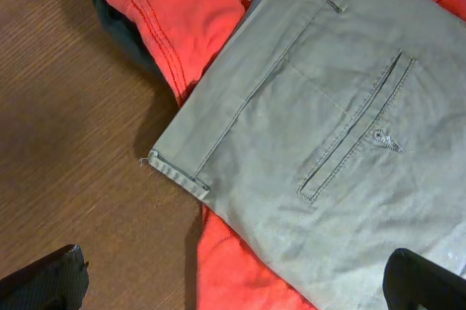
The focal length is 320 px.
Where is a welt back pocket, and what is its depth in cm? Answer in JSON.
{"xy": [342, 141], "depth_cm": 23.7}
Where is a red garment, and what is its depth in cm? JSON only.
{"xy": [184, 9], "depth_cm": 21.3}
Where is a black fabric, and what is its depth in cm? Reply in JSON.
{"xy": [122, 30], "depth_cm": 21.3}
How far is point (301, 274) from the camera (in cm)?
23.1
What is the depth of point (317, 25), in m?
0.236
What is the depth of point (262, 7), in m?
0.230
